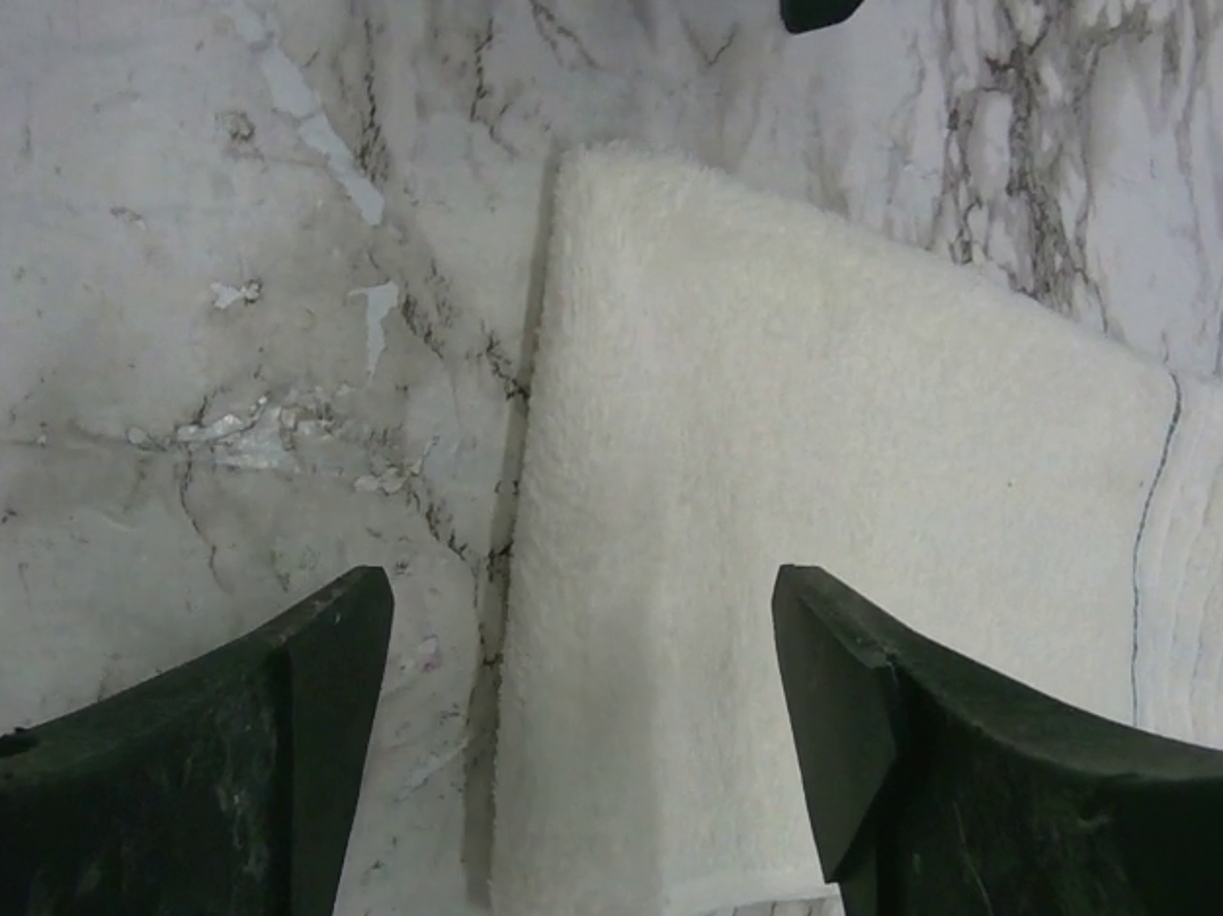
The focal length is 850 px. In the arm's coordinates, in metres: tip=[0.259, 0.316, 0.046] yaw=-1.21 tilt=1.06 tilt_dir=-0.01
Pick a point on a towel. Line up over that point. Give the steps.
Towel: at (813, 405)
Where the gripper would land: (527, 575)
Offset right in the picture ≈ 0.075 m
Offset up in the picture ≈ 0.039 m
Picture right, in the arm's axes = (cos(yaw), sin(yaw)) = (cos(-1.21), sin(-1.21)) = (0.353, -0.936)
Picture up, in the arm's axes = (-sin(yaw), cos(yaw)) = (0.936, 0.353)
Move = offset right × picture right + offset up × picture up = 0.075 × (0.353, -0.936) + 0.039 × (0.936, 0.353) = (0.063, -0.056) m
Goal = tip + move = (0.259, 0.316) + (0.063, -0.056) = (0.322, 0.260) m
Length of the move = √(0.063² + (-0.056)²) = 0.084 m
Lined up to begin with (within 0.02 m)? 0.084 ≥ 0.02, so no
